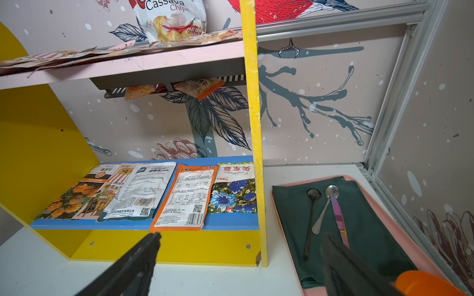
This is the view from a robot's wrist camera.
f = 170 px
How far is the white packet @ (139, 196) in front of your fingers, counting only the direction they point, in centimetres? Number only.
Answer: 21.6
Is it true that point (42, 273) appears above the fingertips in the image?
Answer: No.
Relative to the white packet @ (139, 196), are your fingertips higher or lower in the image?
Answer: Lower.
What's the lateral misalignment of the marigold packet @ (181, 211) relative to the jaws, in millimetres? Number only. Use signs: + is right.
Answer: -114
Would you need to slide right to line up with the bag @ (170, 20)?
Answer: No.
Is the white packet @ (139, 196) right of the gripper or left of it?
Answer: left
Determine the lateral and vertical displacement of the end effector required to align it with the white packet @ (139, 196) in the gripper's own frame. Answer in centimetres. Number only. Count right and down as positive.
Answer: [-21.9, 16.8]
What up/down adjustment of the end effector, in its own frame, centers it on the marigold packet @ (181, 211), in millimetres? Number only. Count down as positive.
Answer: 170
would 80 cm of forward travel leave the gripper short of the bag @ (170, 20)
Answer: No.
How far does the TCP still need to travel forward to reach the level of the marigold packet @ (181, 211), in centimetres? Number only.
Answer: 18.1
